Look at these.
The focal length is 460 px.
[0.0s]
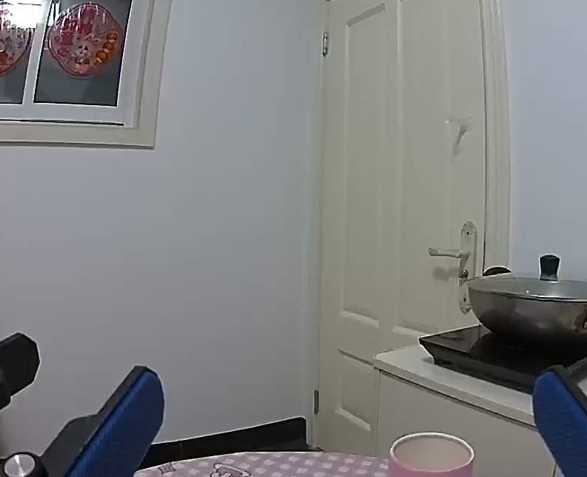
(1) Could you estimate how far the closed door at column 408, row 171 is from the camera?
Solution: 1.44 metres
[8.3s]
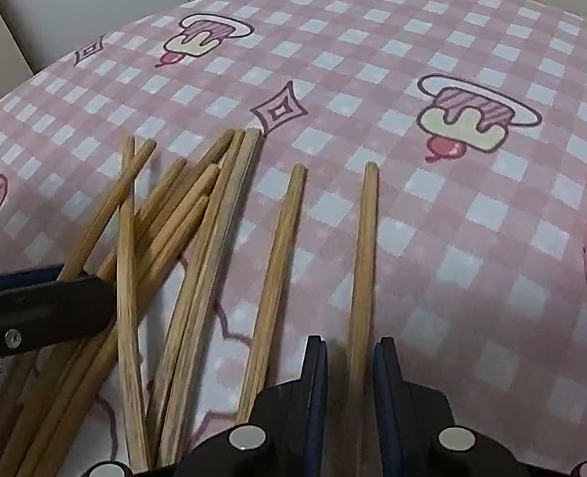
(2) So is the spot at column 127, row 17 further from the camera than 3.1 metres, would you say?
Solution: No
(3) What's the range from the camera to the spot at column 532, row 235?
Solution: 0.14 metres
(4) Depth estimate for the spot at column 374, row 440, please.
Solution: 0.11 metres
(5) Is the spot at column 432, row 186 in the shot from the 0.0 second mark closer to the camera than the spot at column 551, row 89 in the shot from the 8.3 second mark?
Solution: No
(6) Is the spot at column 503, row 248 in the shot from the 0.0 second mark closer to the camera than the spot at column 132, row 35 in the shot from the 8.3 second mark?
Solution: No
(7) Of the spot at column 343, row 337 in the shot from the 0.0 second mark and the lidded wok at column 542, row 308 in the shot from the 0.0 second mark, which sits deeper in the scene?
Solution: The spot at column 343, row 337 in the shot from the 0.0 second mark
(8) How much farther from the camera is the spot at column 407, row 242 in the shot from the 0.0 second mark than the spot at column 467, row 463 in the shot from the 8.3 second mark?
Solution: 1.38 metres
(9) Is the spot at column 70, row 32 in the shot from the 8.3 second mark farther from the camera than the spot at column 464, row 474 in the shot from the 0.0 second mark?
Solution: Yes
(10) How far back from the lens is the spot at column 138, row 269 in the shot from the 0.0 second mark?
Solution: 1.65 metres
